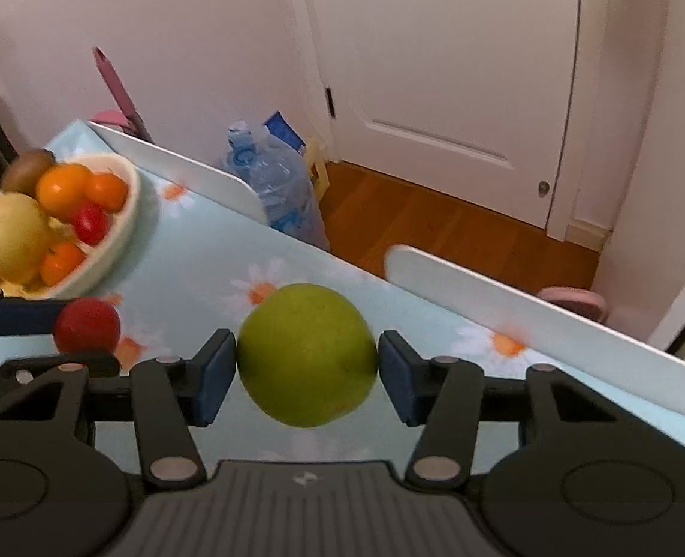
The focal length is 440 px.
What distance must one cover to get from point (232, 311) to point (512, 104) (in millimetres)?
1014

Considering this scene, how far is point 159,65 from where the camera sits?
90.7cm

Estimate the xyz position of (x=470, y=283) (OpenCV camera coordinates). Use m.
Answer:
(0.068, 0.003, 0.230)

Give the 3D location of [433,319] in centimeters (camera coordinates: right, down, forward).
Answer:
(5.2, 2.4, 25.3)

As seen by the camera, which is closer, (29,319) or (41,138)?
(29,319)

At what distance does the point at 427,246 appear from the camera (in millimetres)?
1297

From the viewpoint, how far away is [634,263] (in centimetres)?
49.5

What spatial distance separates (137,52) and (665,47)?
1117 mm

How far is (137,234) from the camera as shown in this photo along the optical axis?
13.34 inches

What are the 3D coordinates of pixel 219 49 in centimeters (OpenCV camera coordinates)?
(-31.7, -59.8, 103.1)

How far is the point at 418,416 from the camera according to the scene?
0.100 meters

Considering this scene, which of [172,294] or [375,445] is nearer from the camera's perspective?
[375,445]

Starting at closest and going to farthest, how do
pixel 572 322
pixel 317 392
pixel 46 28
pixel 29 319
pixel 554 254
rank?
pixel 317 392, pixel 29 319, pixel 572 322, pixel 46 28, pixel 554 254

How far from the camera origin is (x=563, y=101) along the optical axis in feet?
3.049

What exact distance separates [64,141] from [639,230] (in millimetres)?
744

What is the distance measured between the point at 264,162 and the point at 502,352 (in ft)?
2.780

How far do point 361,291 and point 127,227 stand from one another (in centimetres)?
18.4

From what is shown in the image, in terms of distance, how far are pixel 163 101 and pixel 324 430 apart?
0.995 metres

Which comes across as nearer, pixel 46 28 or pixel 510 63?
pixel 46 28

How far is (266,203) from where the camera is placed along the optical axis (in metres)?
0.953

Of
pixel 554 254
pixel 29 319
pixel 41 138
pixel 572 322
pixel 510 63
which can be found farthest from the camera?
pixel 554 254

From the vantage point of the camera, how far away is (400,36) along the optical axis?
1066mm

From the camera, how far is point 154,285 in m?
0.301
